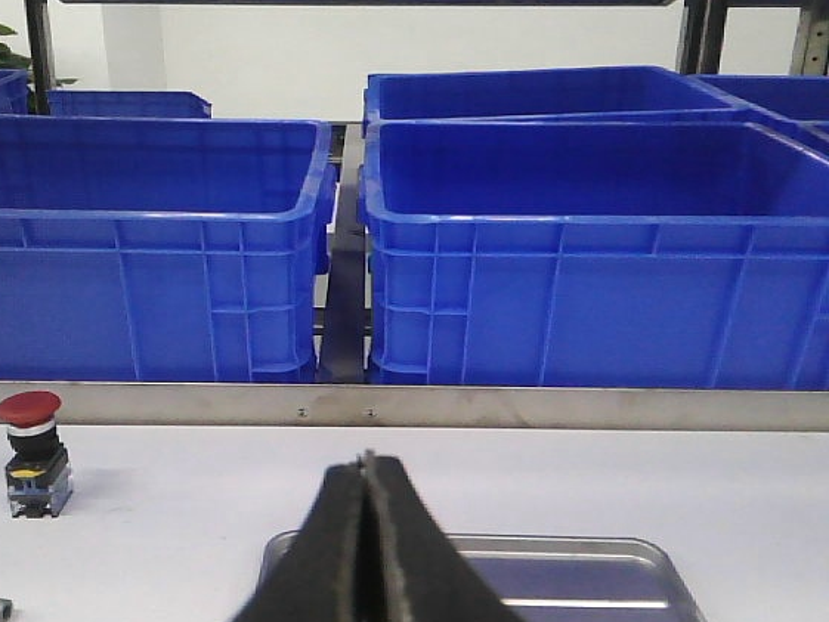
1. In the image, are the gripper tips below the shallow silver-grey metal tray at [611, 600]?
No.
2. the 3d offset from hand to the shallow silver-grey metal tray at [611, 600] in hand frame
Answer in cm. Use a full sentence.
I can touch the shallow silver-grey metal tray with my fingertips by moving 13.6 cm right, 21.2 cm down and 22.2 cm forward.
